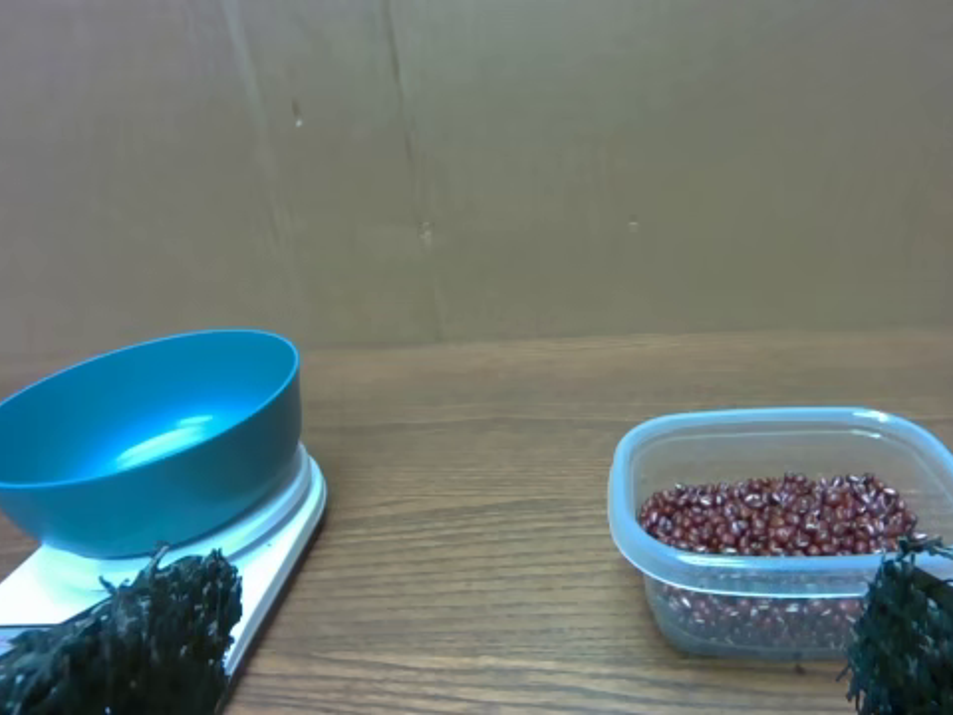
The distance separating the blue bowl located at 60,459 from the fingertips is 41cm.
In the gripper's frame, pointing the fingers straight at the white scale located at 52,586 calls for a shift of 27cm to the left and 18cm down.
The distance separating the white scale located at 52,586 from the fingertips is 37cm.
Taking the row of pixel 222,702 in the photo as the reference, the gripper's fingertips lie above it.
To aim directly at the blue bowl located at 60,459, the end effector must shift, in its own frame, down.
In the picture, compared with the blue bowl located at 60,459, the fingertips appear lower.
